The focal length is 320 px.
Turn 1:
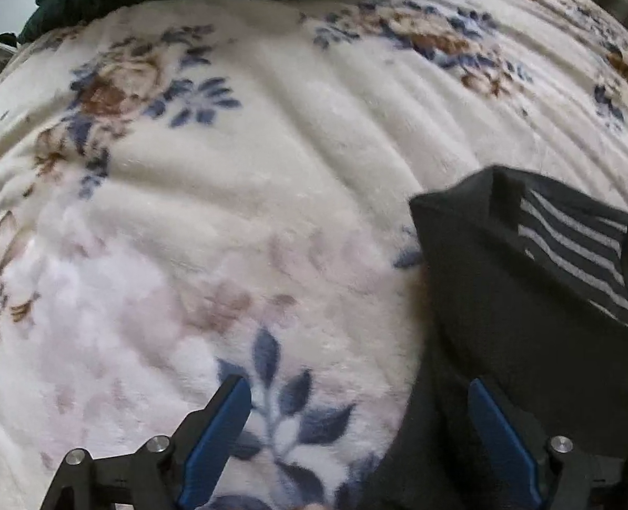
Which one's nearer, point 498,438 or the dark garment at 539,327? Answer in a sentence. Comparing point 498,438 with the dark garment at 539,327, the nearer to the camera is point 498,438.
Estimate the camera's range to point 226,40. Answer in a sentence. Seen from the camera, point 226,40 lies at a depth of 23.9cm.
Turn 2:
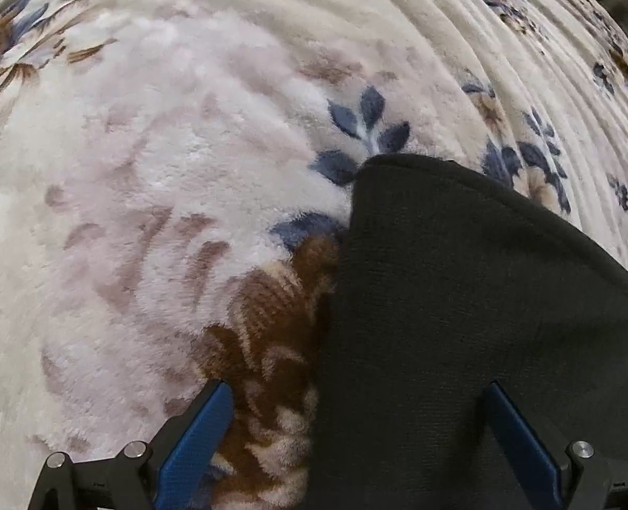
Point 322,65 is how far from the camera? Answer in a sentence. Point 322,65 is at a depth of 15.9cm.
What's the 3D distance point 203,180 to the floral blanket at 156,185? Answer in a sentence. Point 203,180 and the floral blanket at 156,185 sit about 2.1cm from each other.
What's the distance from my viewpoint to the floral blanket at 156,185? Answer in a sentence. Along the camera's viewing axis, the floral blanket at 156,185 is 12.3cm out.
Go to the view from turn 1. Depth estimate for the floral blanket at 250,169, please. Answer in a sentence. The camera depth at the floral blanket at 250,169 is 18.4cm.
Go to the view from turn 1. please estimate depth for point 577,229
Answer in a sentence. Point 577,229 appears at a camera distance of 17.4cm.
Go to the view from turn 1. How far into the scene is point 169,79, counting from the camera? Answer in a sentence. Measured from the camera, point 169,79 is 21.9cm away.
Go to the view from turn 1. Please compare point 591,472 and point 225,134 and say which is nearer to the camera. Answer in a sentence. Checking point 591,472 against point 225,134, the one with less depth is point 591,472.
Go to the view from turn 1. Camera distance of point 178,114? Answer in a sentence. The camera depth at point 178,114 is 20.1cm.
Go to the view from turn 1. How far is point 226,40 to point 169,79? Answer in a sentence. The 3D distance between point 226,40 and point 169,79 comes to 6.6cm.
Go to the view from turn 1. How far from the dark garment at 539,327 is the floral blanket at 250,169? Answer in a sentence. The straight-line distance between the floral blanket at 250,169 and the dark garment at 539,327 is 18.7cm.
